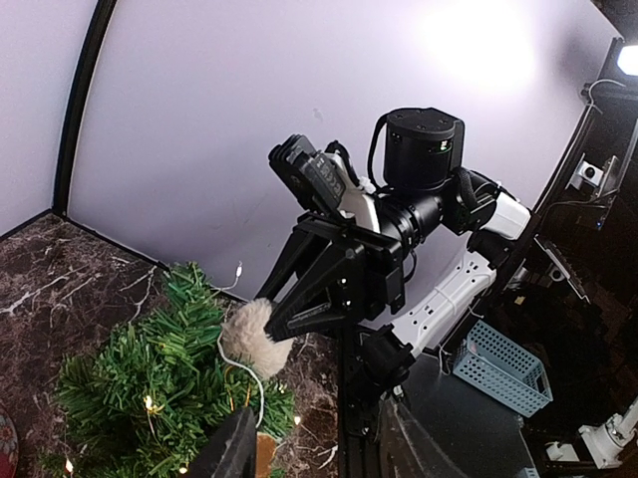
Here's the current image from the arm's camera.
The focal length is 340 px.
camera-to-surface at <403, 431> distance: 2.9 inches
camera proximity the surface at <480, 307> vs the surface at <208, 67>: the surface at <208, 67>
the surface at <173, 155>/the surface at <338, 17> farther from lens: the surface at <173, 155>
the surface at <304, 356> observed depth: 24.3 inches
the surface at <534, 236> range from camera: 24.7 inches
